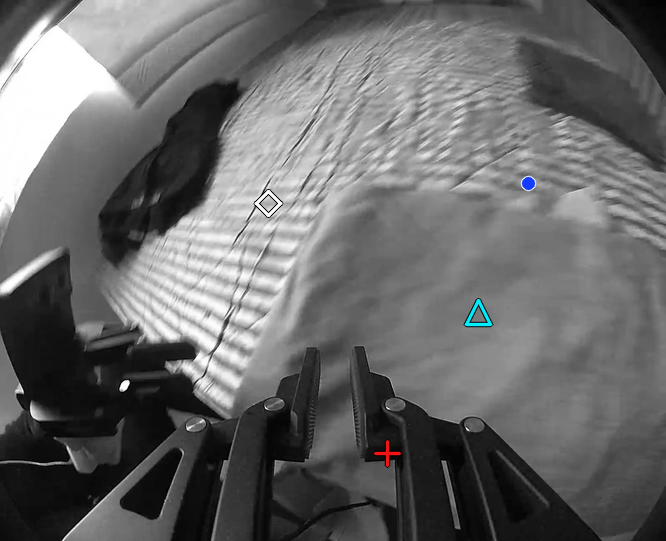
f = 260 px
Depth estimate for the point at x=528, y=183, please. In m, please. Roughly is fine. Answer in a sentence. The distance between the lens and the point at x=528, y=183 is 0.18 metres.
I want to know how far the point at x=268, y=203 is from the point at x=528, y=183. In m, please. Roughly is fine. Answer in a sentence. The straight-line distance between the point at x=268, y=203 and the point at x=528, y=183 is 0.29 metres.
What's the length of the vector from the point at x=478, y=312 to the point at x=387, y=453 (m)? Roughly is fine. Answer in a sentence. A string stretched from the point at x=478, y=312 to the point at x=387, y=453 would measure 0.14 metres.
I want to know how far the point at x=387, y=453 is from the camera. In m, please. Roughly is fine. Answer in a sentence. The camera sees the point at x=387, y=453 at a depth of 0.06 metres.
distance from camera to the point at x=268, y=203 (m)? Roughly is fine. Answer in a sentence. In camera coordinates, the point at x=268, y=203 has a depth of 0.30 metres.
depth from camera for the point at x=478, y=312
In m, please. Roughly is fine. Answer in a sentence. Along the camera's viewing axis, the point at x=478, y=312 is 0.17 metres out.
